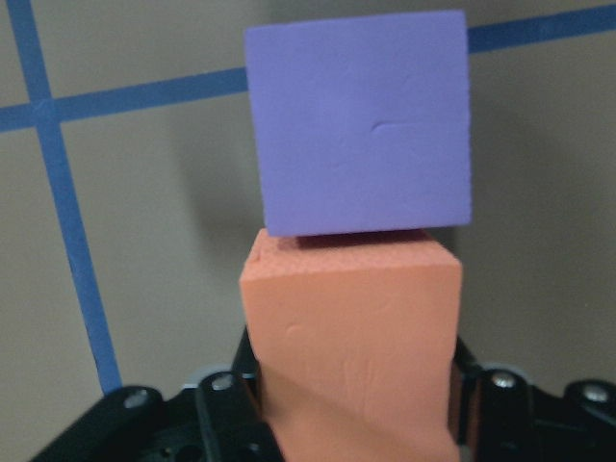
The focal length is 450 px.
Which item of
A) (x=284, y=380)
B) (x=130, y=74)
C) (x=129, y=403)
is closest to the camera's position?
(x=129, y=403)

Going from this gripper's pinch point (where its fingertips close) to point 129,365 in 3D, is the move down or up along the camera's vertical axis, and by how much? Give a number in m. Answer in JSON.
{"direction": "down", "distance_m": 0.023}

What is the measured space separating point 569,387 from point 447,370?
3.0 centimetres

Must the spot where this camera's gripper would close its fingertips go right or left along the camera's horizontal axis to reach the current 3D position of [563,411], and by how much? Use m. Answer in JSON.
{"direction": "right", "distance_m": 0.045}

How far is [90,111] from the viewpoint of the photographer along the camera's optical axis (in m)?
0.19

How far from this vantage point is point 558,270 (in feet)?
0.64

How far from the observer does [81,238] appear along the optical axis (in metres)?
0.20

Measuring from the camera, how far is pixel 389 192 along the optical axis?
129 millimetres

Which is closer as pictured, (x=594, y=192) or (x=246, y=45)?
(x=246, y=45)

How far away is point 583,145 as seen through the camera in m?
0.19

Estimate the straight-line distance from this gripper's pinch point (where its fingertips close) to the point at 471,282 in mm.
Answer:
70

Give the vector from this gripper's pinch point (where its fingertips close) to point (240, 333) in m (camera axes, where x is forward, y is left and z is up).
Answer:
(0.043, 0.045, -0.008)

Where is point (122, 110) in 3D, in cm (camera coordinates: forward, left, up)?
(18.6, 8.0, 5.0)

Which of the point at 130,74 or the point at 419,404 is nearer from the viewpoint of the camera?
the point at 419,404

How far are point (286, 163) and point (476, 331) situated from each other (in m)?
0.13

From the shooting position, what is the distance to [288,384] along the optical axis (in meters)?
0.12

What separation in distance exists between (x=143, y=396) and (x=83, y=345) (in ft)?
0.40

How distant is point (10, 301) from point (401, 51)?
19.7 cm

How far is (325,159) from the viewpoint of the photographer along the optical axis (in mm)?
128

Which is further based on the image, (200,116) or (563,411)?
(200,116)

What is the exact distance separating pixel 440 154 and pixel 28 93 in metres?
0.17

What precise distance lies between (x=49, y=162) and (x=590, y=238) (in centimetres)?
23.4

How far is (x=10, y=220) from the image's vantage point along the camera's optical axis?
0.640 feet

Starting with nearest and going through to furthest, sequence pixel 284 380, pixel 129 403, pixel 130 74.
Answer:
pixel 129 403 < pixel 284 380 < pixel 130 74

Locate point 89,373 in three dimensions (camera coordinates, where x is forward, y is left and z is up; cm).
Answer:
(20.7, 10.4, -6.6)

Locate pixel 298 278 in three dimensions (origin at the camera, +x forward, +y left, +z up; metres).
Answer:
(0.114, 0.004, -0.012)

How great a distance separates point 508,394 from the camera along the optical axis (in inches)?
4.02
